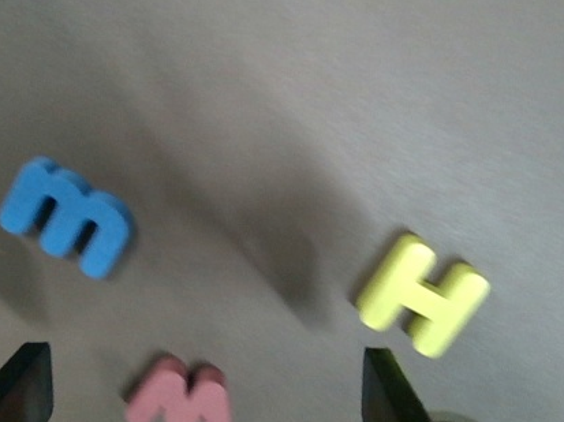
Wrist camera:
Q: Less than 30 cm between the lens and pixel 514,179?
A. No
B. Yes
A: B.
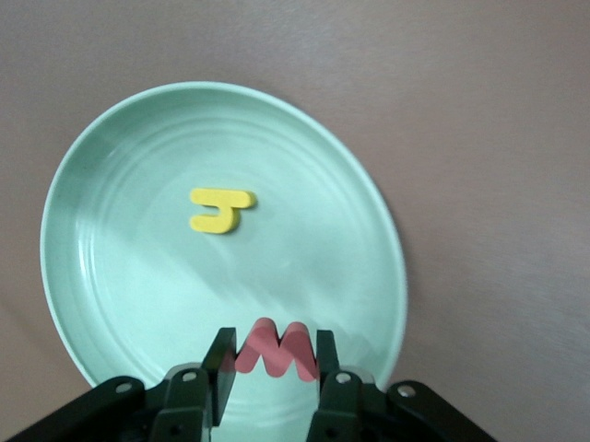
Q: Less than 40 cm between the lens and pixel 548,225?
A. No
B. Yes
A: B.
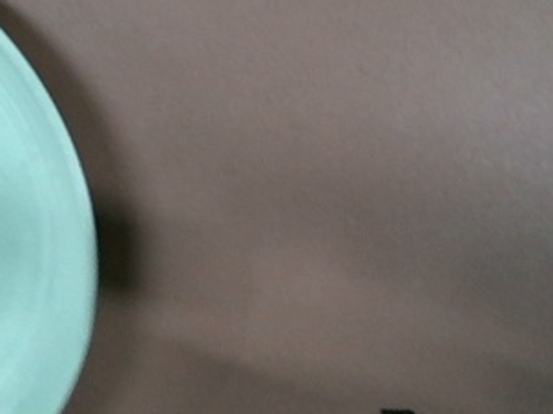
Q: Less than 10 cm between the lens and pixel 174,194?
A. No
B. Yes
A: A.
